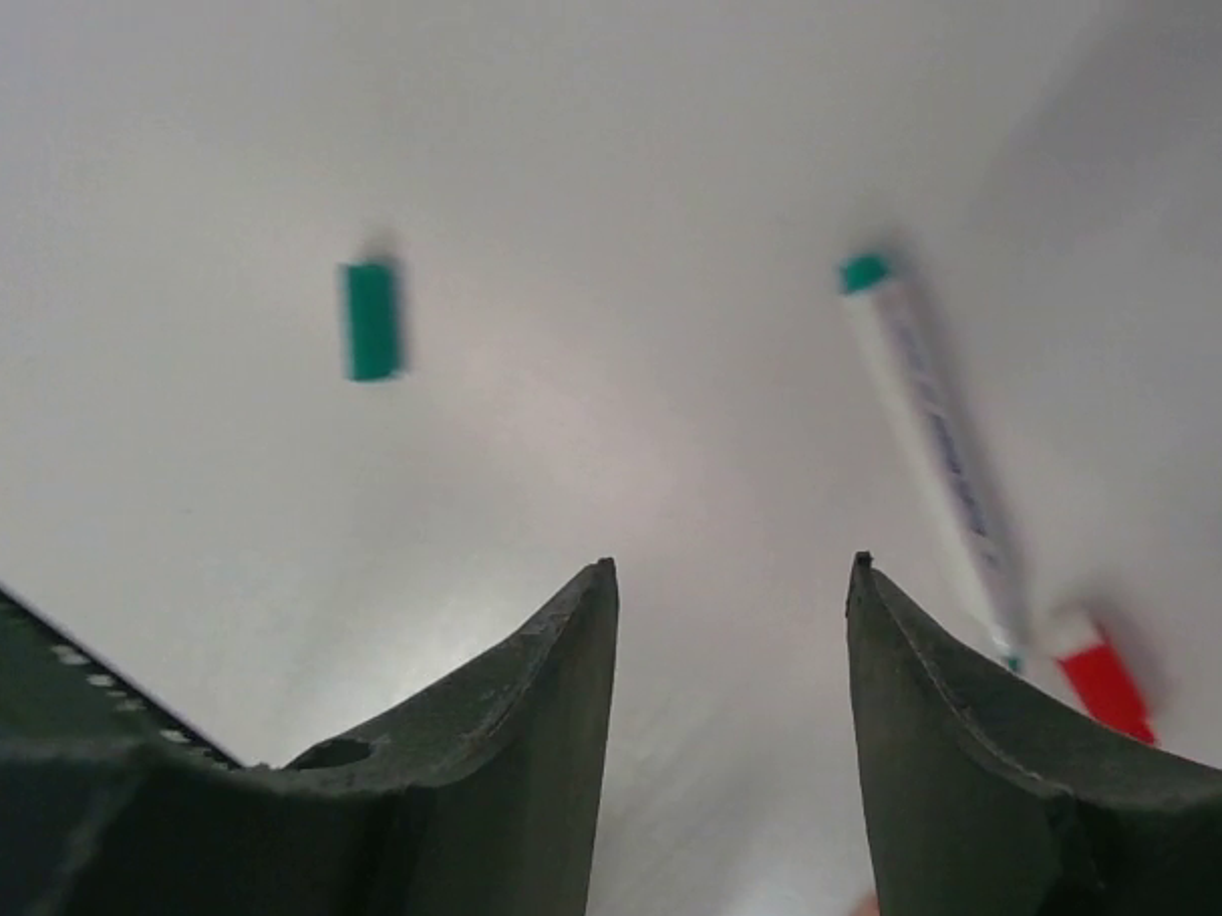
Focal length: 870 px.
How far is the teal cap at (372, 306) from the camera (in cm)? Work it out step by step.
Actual span ≈ 3.2 cm
Edge pixels: (369, 258), (377, 381)
Span in pixels = √((377 − 369)² + (381 − 258)²) = 123 px
Distance = focal length × actual span ÷ span in pixels = 870 × 3.2 ÷ 123 = 22.6 cm
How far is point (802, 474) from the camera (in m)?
0.22
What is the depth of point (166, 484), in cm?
27.3
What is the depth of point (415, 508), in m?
0.25
